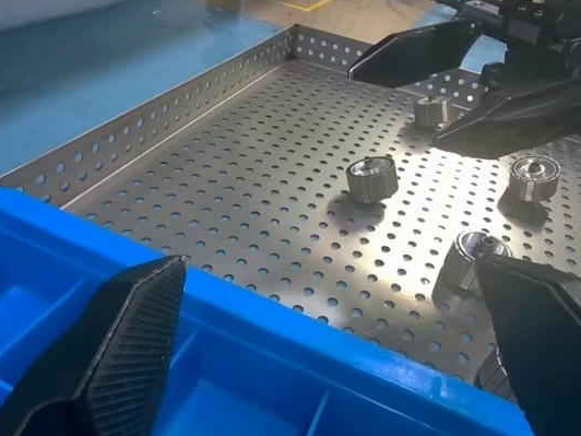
how far point <135, 404> from point <196, 358>
[centimeters] Just the number.
=> 10.9
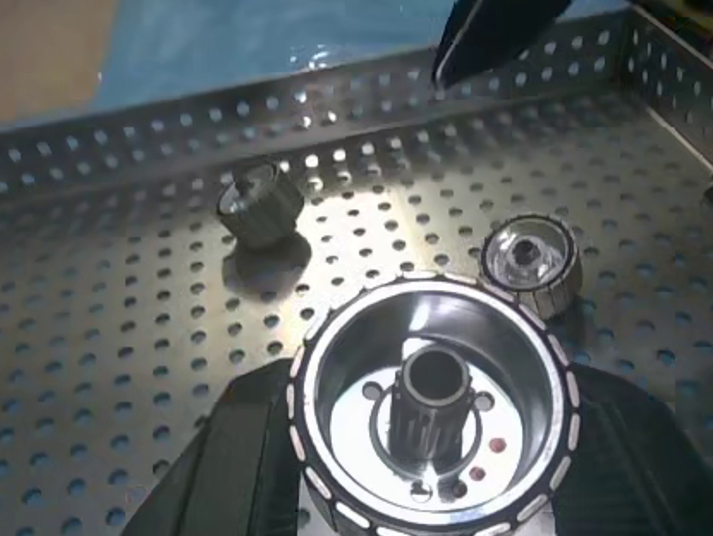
how far point <399, 191> from point <296, 397>
[centimeters] Just the number.
=> 24.0
